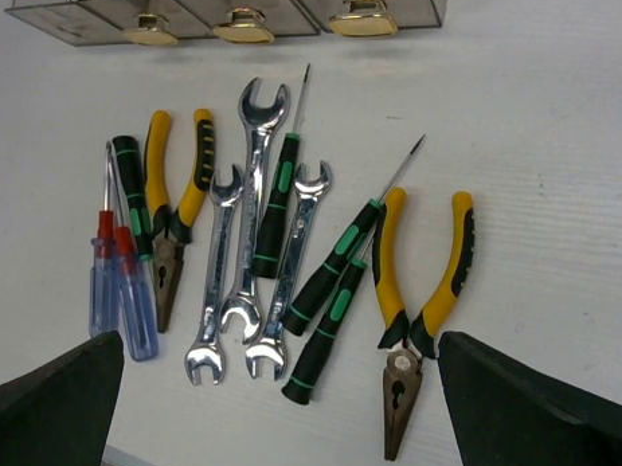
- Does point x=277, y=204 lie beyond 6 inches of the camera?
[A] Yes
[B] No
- A
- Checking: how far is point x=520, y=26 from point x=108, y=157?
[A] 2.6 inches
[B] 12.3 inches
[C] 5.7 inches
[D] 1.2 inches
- B
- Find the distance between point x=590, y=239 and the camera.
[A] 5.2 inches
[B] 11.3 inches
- B
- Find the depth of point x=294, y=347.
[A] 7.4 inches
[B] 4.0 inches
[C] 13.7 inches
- C
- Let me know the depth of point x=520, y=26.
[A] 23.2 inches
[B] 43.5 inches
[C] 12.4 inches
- C
